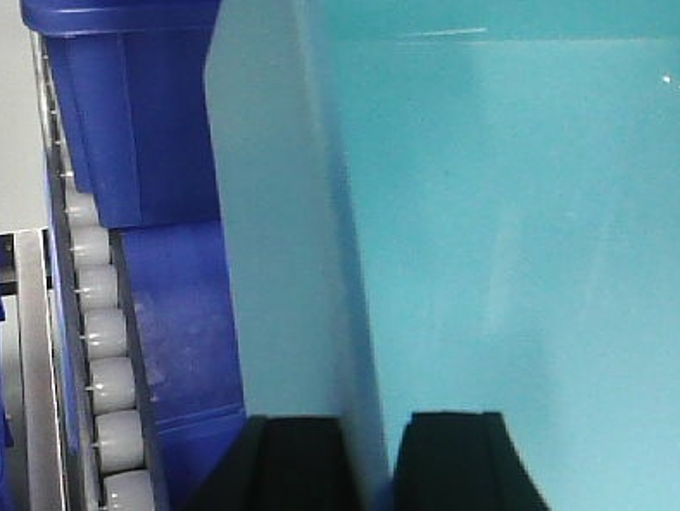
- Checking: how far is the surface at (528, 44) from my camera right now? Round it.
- 25cm, roughly.
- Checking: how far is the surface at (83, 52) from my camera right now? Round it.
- 43cm, roughly.
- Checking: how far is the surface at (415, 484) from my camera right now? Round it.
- 9cm, roughly.
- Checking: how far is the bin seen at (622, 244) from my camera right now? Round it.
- 23cm, roughly.
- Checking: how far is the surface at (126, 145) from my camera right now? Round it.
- 50cm, roughly.
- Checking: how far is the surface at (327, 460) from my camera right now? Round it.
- 10cm, roughly.
